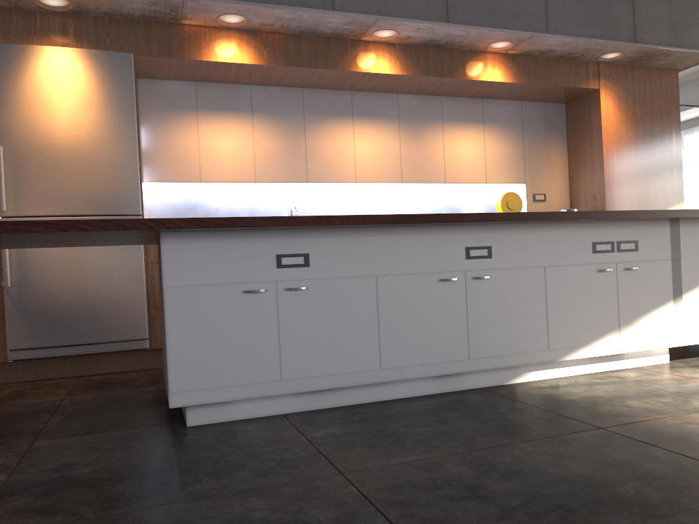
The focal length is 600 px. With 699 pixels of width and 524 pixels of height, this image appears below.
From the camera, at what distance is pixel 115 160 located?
4.57 m

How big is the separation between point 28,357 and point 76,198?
1.21 metres

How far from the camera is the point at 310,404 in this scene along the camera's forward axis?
119 inches

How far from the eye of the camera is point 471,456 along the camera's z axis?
7.16 feet

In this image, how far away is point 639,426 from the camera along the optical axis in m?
2.45

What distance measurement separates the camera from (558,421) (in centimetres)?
258

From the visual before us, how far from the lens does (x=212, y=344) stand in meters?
2.81

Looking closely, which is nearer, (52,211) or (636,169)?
(52,211)

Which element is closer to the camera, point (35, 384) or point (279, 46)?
point (35, 384)

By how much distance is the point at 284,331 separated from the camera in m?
2.93

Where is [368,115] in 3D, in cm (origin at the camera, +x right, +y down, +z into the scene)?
(-6, -157, 593)

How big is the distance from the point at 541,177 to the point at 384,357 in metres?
4.22

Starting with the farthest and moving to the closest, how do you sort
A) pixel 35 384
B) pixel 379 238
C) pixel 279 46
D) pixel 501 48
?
pixel 501 48
pixel 279 46
pixel 35 384
pixel 379 238

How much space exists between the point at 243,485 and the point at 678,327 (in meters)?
2.99

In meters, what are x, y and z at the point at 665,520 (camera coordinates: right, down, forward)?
(0.76, 0.64, 1.57)

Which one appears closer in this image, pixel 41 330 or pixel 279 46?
pixel 41 330

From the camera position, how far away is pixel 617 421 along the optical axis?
2536 mm

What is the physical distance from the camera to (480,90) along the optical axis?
6.08 metres

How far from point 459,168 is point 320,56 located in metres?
1.89

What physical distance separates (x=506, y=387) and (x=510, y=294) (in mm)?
518

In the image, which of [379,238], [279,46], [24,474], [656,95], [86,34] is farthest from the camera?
[656,95]

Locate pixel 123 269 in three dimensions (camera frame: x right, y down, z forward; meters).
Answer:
(-1.91, -0.05, 4.58)

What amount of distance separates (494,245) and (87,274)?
3.02 m
